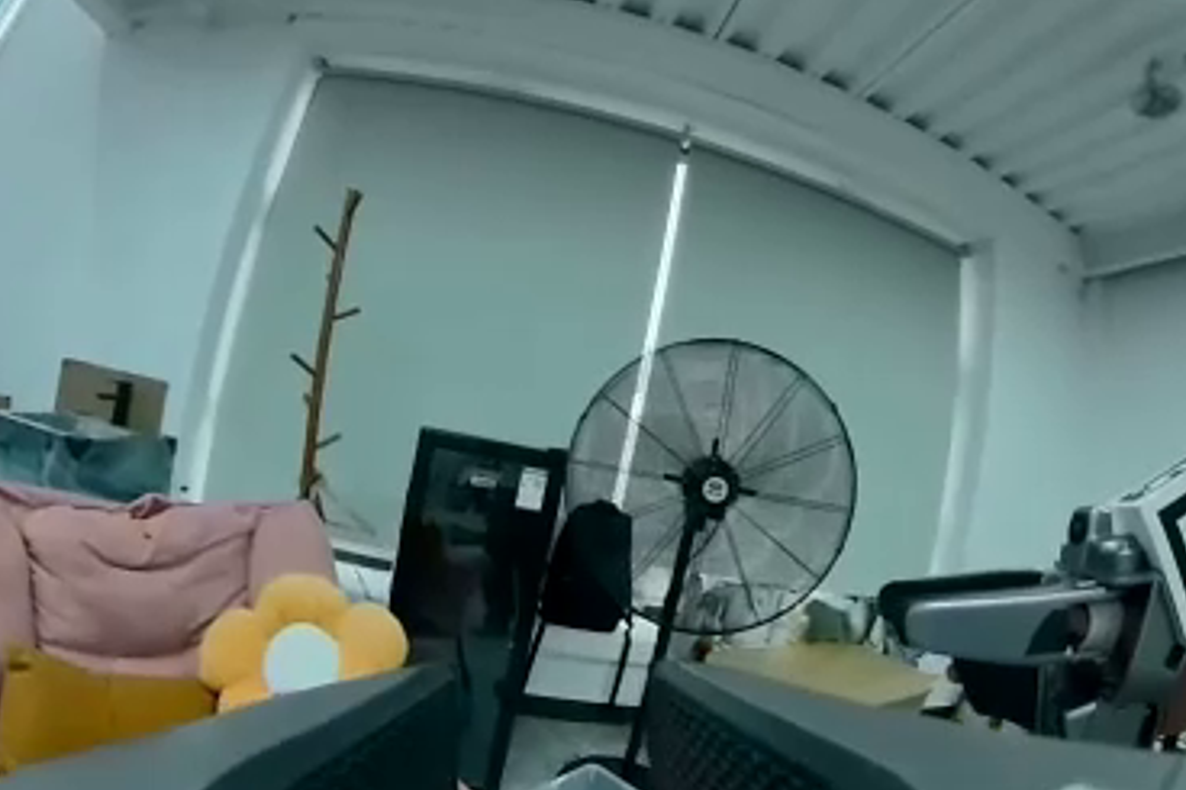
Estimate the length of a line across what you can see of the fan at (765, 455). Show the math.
Physical size ~ 61.8 cm
Edges: (633, 530), (838, 415)
Apparent size = sqrt((838 - 633)**2 + (530 - 415)**2) = 235 px
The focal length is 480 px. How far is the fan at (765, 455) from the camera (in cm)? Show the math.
Depth = focal length * physical size / apparent size = 480 * 61.8 / 235 = 126.2 cm
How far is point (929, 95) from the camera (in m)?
1.532
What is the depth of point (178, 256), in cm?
156.1
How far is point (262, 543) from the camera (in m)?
0.787
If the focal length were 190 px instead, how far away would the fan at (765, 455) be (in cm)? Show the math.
Depth = focal length * physical size / apparent size = 190 * 61.8 / 235 = 50.0 cm
